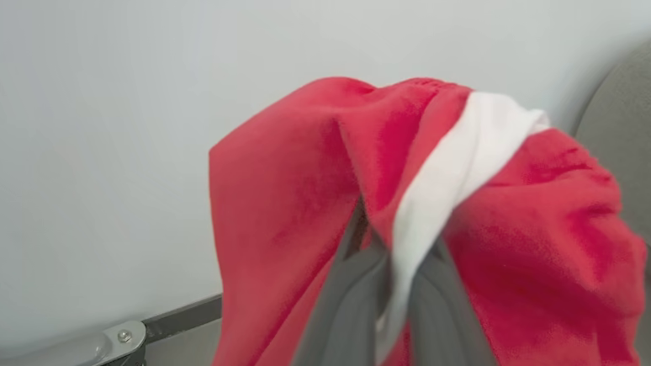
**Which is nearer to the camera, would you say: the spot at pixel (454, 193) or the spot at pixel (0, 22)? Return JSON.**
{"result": "spot at pixel (454, 193)"}

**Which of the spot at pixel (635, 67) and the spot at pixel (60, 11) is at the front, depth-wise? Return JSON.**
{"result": "spot at pixel (60, 11)"}

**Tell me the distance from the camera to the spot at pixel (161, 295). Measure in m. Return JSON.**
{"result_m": 0.590}

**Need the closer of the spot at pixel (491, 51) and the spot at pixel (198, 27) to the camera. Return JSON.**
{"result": "spot at pixel (198, 27)"}

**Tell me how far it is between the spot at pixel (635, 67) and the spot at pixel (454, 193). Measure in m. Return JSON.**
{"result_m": 0.547}

